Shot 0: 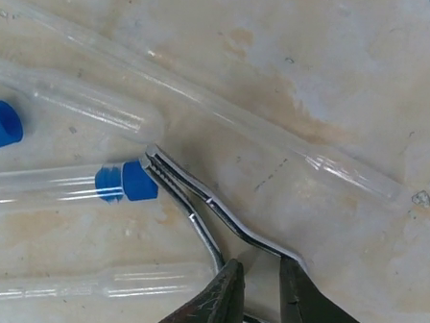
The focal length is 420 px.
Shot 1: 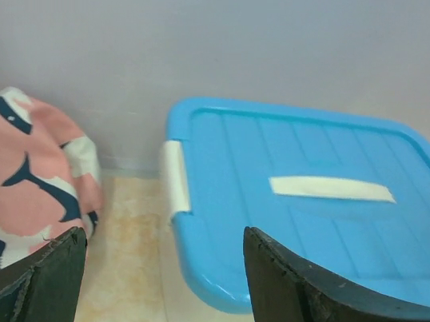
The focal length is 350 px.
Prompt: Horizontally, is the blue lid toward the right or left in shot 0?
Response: Left

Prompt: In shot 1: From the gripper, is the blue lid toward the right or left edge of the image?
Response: Right

